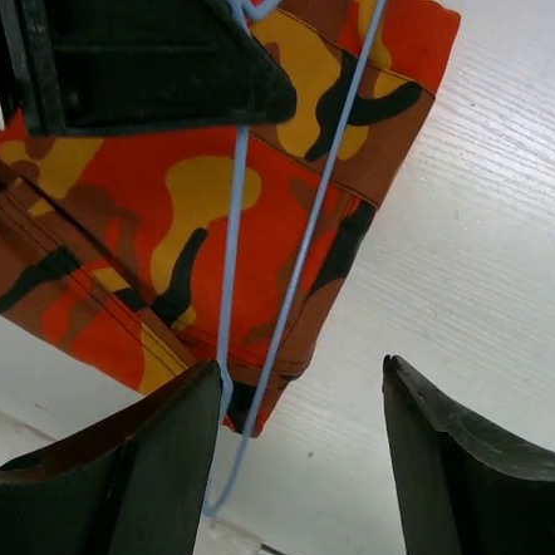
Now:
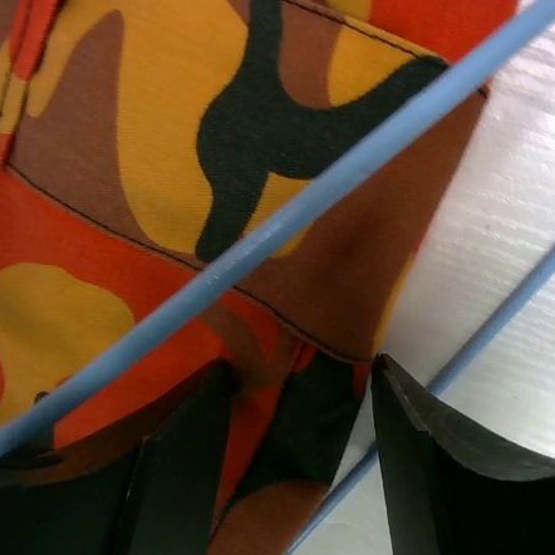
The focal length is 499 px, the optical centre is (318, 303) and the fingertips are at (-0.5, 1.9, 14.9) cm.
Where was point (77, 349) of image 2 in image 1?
[226, 202]
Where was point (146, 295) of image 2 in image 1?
[276, 175]
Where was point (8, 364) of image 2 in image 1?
[177, 213]
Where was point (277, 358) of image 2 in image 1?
[336, 212]
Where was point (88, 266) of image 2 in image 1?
[246, 158]
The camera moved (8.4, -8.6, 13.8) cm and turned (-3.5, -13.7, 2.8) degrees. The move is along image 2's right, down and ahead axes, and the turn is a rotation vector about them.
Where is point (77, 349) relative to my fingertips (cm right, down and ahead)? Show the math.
In image 1: (226, 202)
Lens distortion: small
Corrected for the turn = (226, 202) rotated by (3.5, 13.7, -2.8) degrees = (340, 173)
Parallax in x = 340 - 77 = 263 px
Pixels from centre = 340 - 318 = 22 px
Depth = (focal length × move right - pixels from centre × move ahead) / parallax = (499 × 8.4 - 22 × 13.8) / 263 = (4191.6 - 303.6) / 263 = 3888 / 263 = 14.8 cm
Right of the camera = (x - centre x) × depth / focal length = (77 - 318) × 14.8 / 499 = -7.1 cm
Down from the camera = (y - centre y) × depth / focal length = (349 - 303) × 14.8 / 499 = 1.4 cm
Offset = (right, down, depth) - fingertips = (-7.1, 1.4, 14.8) - (-0.5, 1.9, 14.9) = (-6.6, -0.5, -0.1) cm
Is that point where the fingertips would close? no
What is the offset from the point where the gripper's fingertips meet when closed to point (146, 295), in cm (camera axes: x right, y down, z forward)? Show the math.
In image 1: (276, 175)
Lens distortion: small
Corrected for the turn = (276, 175) rotated by (3.5, 13.7, -2.8) degrees = (389, 140)
Parallax in x = 389 - 146 = 243 px
Pixels from centre = 389 - 318 = 71 px
Depth = (focal length × move right - pixels from centre × move ahead) / parallax = (499 × 8.4 - 71 × 13.8) / 243 = (4191.6 - 979.8) / 243 = 3211.8 / 243 = 13.2 cm
Right of the camera = (x - centre x) × depth / focal length = (146 - 318) × 13.2 / 499 = -4.5 cm
Down from the camera = (y - centre y) × depth / focal length = (295 - 303) × 13.2 / 499 = -0.2 cm
Offset = (right, down, depth) - fingertips = (-4.5, -0.2, 13.2) - (-0.5, 1.9, 14.9) = (-4.0, -2.1, -1.7) cm
Is that point where the fingertips would close? no
